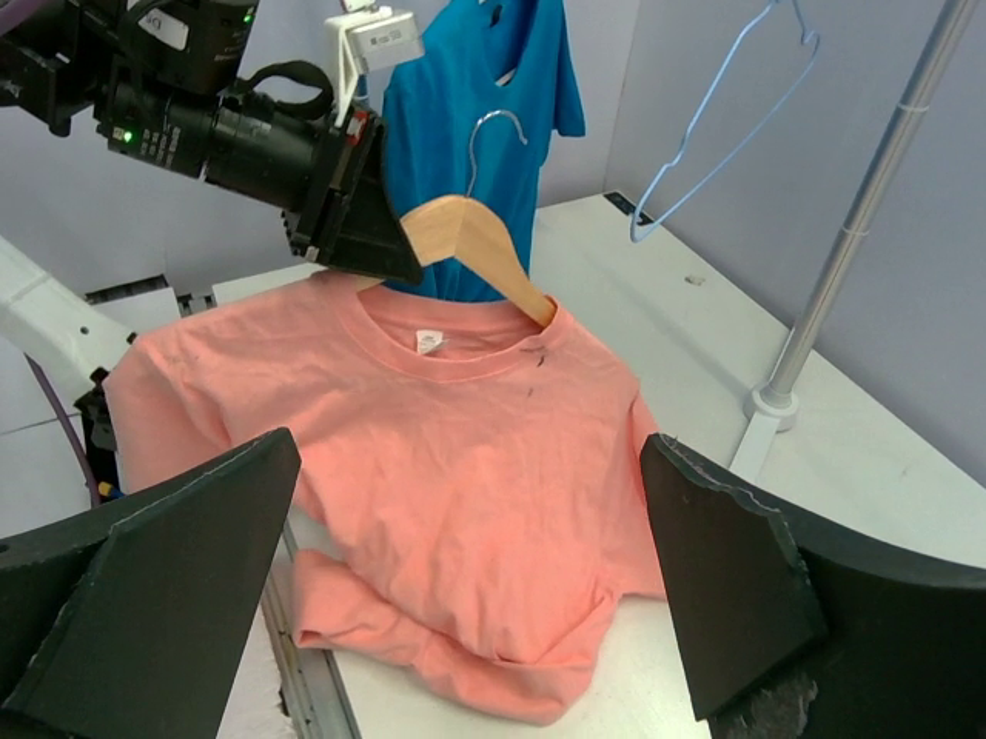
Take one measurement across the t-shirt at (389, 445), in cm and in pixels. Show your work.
Actual span ≈ 29.2 cm
Opposite edges: (359, 651), (411, 296)
Apparent span = √((411 − 359)² + (651 − 296)²) = 359 px
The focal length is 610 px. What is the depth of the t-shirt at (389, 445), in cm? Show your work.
Depth = focal length × actual span ÷ apparent span = 610 × 29.2 ÷ 359 = 49.6 cm
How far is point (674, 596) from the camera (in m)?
0.127
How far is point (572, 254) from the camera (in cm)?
94.2
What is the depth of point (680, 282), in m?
0.909
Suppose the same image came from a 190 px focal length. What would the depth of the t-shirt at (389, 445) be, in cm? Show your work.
Depth = focal length × actual span ÷ apparent span = 190 × 29.2 ÷ 359 = 15.5 cm
